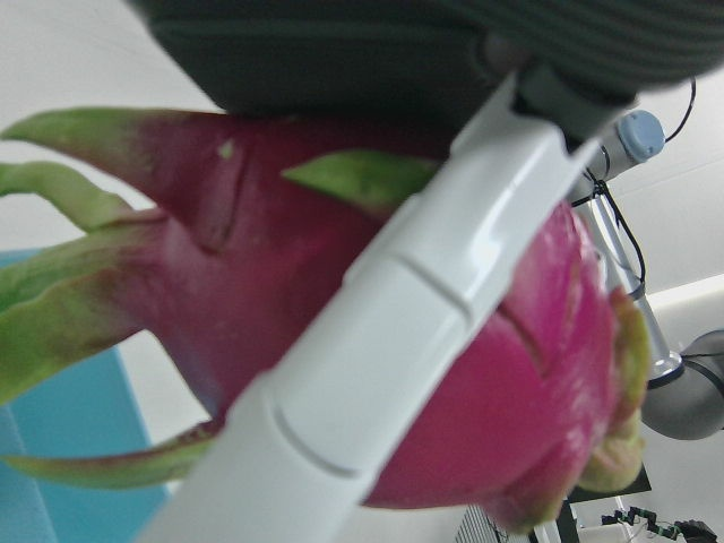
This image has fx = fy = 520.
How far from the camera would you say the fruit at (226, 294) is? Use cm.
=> 9.7 cm
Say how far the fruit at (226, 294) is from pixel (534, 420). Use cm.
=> 6.3 cm
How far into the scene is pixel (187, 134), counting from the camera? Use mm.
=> 106 mm
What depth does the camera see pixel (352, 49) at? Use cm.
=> 8.1 cm
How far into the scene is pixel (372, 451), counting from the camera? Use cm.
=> 6.4 cm
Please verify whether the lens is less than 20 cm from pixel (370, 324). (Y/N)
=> Y
